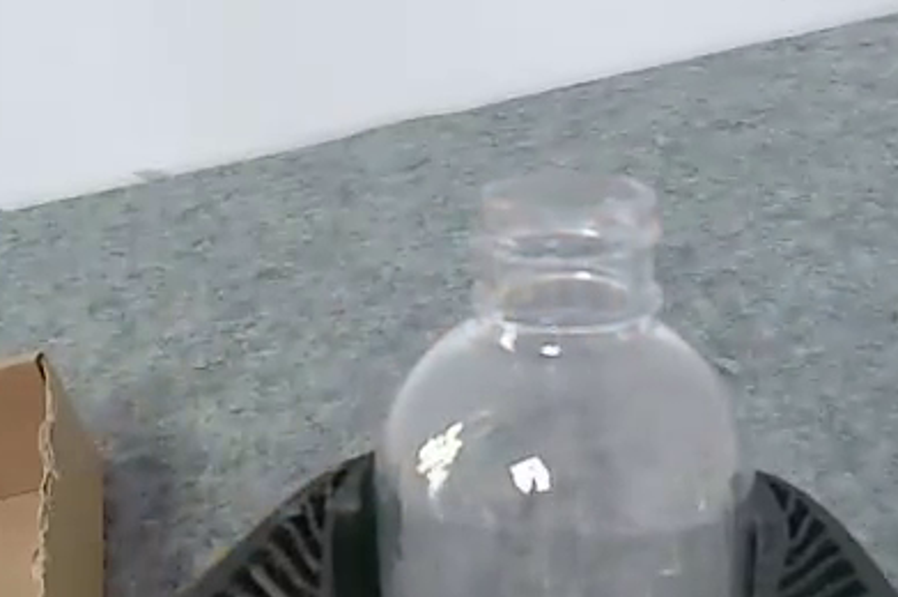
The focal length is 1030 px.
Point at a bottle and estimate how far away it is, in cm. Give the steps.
Location: (561, 485)
Edge pixels: (380, 504), (745, 504)
Size in pixels = 745 - 380 = 365 px
True size ≈ 4.2 cm
Distance from the camera = focal length · true size / size in pixels = 1030 · 4.2 / 365 = 11.9 cm
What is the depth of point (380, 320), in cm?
39.5
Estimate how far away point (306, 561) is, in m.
0.108
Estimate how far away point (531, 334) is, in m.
0.120
